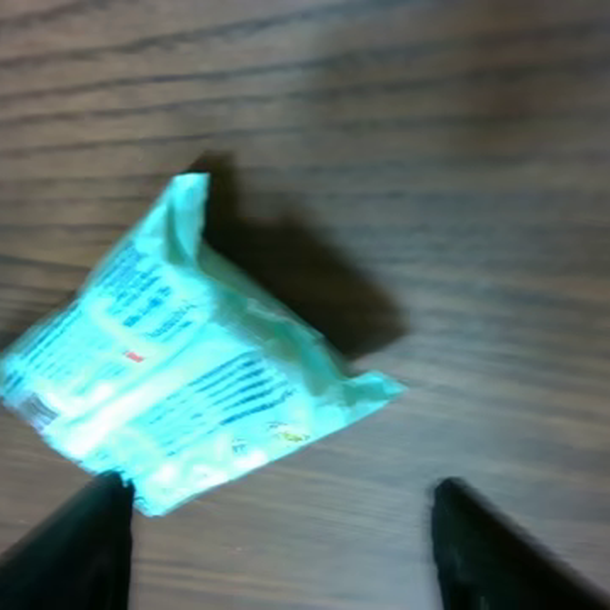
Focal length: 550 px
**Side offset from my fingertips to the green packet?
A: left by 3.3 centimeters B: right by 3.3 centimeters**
A

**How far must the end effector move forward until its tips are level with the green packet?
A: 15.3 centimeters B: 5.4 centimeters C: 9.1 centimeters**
B

